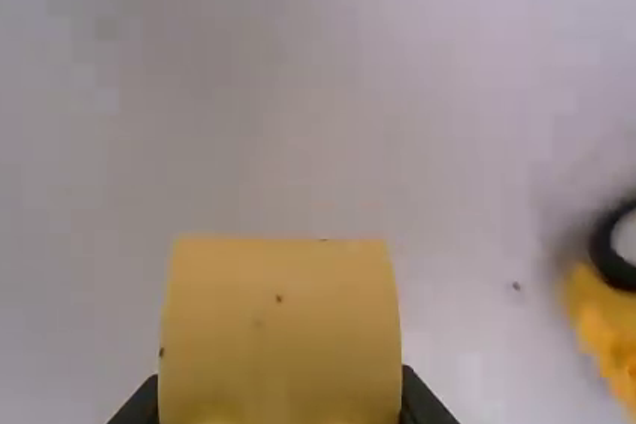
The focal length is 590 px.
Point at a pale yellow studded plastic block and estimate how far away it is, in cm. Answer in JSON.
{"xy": [281, 342], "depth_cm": 7.4}
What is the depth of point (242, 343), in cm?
7.4
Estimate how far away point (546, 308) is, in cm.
14.2
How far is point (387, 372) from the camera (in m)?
0.075
